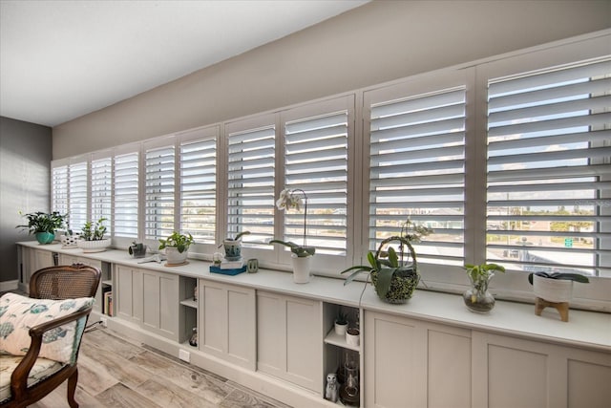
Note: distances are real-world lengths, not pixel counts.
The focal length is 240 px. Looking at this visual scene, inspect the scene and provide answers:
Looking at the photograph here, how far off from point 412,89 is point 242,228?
1.79 m

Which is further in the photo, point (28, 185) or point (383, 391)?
point (28, 185)

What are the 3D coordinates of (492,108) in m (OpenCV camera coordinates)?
(1.09, -0.56, 1.39)

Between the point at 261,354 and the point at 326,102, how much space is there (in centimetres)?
196

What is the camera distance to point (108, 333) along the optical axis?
2.56m

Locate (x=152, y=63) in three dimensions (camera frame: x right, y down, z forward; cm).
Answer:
(-161, -148, 251)

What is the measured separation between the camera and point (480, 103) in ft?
4.68

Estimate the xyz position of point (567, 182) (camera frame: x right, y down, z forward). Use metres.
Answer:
(1.37, -0.11, 1.25)

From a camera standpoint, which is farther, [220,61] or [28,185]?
[28,185]

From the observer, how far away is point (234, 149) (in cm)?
231

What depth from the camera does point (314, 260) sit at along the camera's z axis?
190cm

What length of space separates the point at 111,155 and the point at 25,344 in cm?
272

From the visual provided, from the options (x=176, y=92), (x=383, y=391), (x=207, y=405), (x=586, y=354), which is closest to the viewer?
(x=586, y=354)

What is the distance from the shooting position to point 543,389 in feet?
3.36

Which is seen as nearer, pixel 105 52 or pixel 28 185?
pixel 105 52

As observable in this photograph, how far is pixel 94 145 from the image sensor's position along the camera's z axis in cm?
375

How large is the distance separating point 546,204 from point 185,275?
259cm

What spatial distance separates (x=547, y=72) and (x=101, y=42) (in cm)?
338

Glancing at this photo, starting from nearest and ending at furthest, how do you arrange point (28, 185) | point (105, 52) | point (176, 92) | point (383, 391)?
point (383, 391) < point (105, 52) < point (176, 92) < point (28, 185)

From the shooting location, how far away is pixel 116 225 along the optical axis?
10.8 ft

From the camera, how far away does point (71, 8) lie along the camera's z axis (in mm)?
1798

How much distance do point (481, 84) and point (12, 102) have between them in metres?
5.67

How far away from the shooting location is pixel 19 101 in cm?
339
